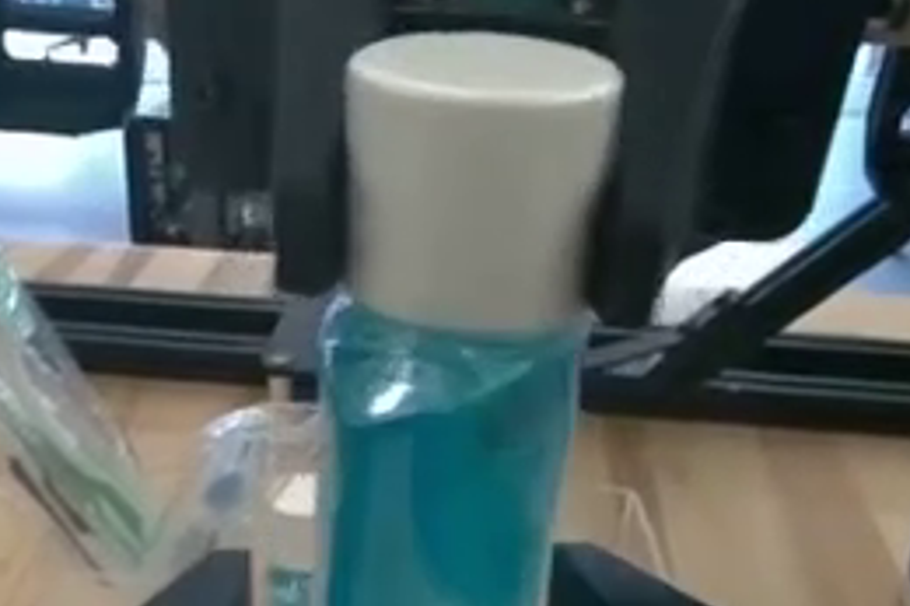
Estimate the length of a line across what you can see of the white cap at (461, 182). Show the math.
Real span ≈ 2.2 cm
Edges: (351, 182), (600, 182)
Span in pixels = 600 − 351 = 249 px
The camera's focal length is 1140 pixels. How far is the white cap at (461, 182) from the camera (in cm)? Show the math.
Distance from the camera = focal length × real span ÷ span in pixels = 1140 × 2.2 ÷ 249 = 10.1 cm
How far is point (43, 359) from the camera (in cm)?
30.0
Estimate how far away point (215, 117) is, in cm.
16.3
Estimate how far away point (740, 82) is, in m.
0.151
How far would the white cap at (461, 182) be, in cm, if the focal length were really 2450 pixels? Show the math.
Distance from the camera = focal length × real span ÷ span in pixels = 2450 × 2.2 ÷ 249 = 21.6 cm
